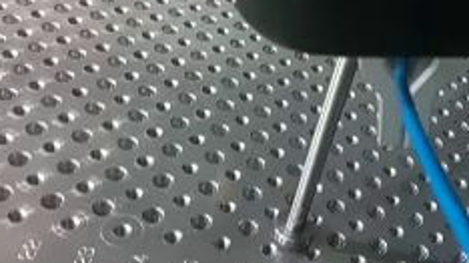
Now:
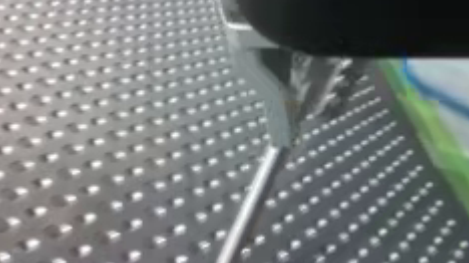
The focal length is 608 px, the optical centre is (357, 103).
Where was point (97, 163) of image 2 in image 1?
[214, 88]
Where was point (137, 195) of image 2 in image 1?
[246, 119]
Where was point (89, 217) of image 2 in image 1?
[201, 138]
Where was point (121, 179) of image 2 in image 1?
[233, 103]
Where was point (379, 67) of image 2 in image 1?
out of view
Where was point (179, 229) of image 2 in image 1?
[281, 152]
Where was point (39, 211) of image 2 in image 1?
[159, 131]
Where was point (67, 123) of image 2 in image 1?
[191, 50]
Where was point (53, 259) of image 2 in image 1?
[165, 175]
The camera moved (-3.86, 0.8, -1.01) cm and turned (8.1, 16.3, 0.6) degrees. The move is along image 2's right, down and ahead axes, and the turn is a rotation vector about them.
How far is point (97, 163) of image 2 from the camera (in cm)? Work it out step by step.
Same point in image 1: (214, 88)
Lens distortion: small
With the camera's turn undone = (214, 88) rotated by (-8.1, -16.3, -0.6) degrees = (11, 181)
Disparity in x = 11 − 97 = -86 px
Pixels from centre = 11 − 357 = -346 px
Depth = (focal length × move right − pixels from centre × move ahead) / disparity = (608 × (-3.86) − (-346) × (-1.01)) / (-86) = (-2346.88 − 349.46) / (-86) = -2696.34 / (-86) = 31.4 cm
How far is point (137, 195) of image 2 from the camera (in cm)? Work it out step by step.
Same point in image 1: (246, 119)
Lens distortion: small
With the camera's turn undone = (246, 119) rotated by (-8.1, -16.3, -0.6) degrees = (49, 215)
Disparity in x = 49 − 137 = -88 px
Pixels from centre = 49 − 357 = -308 px
Depth = (focal length × move right − pixels from centre × move ahead) / disparity = (608 × (-3.86) − (-308) × (-1.01)) / (-88) = (-2346.88 − 311.08) / (-88) = -2657.96 / (-88) = 30.2 cm
